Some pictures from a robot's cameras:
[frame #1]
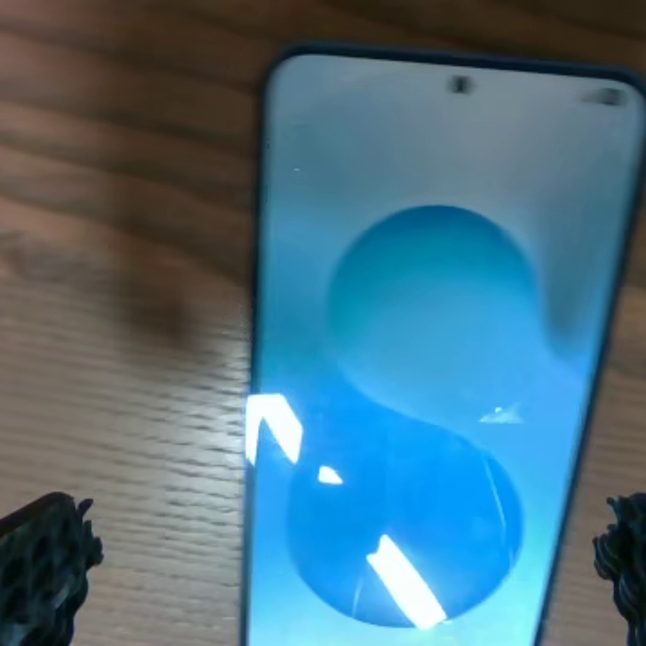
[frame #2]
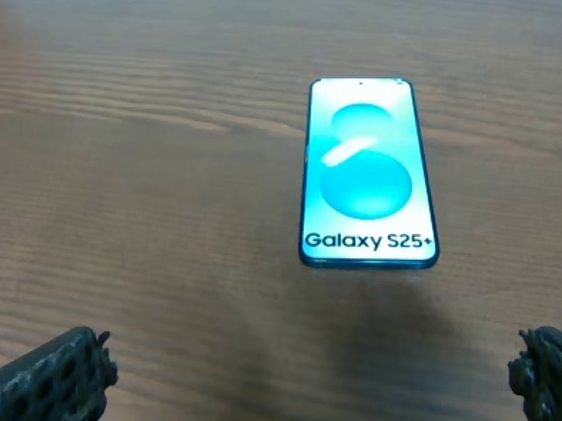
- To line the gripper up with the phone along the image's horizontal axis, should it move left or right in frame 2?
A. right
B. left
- A
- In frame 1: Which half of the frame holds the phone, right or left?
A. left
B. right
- B
